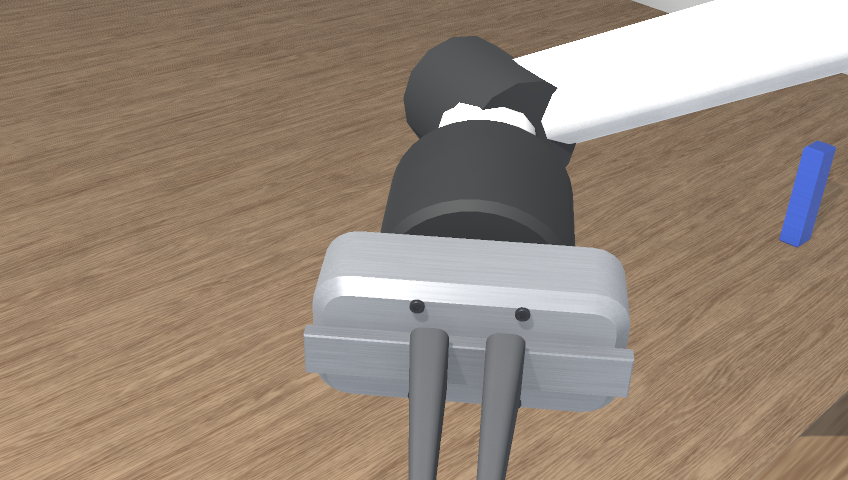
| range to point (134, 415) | 172 cm |
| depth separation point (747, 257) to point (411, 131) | 49 cm |
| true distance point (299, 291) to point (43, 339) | 48 cm |
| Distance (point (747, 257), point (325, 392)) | 107 cm |
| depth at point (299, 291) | 209 cm |
